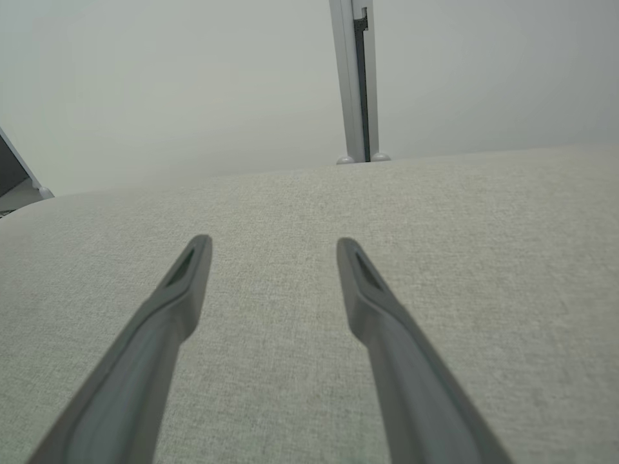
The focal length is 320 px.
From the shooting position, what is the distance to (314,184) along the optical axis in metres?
0.35

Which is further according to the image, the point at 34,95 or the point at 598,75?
the point at 34,95

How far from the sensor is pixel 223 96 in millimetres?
642

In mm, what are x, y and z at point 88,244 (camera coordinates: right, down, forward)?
(-247, 14, 328)

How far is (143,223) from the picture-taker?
34.6 centimetres

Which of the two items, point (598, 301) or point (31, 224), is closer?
point (598, 301)

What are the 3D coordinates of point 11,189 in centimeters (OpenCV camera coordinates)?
(-184.3, -26.2, 174.0)

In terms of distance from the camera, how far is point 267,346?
188 mm

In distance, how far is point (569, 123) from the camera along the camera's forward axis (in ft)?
1.84

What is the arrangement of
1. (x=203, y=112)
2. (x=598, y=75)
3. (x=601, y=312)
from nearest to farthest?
(x=601, y=312) < (x=598, y=75) < (x=203, y=112)

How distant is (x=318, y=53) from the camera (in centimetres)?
56.4

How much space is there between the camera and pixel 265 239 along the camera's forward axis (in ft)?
0.90

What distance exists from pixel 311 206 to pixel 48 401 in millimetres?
248

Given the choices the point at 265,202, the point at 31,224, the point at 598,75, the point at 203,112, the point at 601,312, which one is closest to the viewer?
the point at 601,312

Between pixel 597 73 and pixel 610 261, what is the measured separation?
484 millimetres

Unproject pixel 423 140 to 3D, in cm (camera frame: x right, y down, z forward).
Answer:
(21.9, -17.7, 62.9)

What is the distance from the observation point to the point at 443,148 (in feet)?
2.06

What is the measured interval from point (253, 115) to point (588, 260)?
59.7 centimetres

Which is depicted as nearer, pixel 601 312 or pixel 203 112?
pixel 601 312

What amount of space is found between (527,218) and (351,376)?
181 mm

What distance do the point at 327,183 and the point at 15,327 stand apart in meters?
0.32

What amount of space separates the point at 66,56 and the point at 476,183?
858mm

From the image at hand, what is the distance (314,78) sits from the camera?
592 mm
